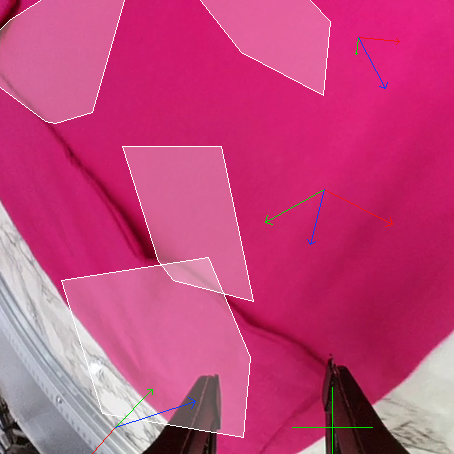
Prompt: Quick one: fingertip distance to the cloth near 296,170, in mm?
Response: 80 mm

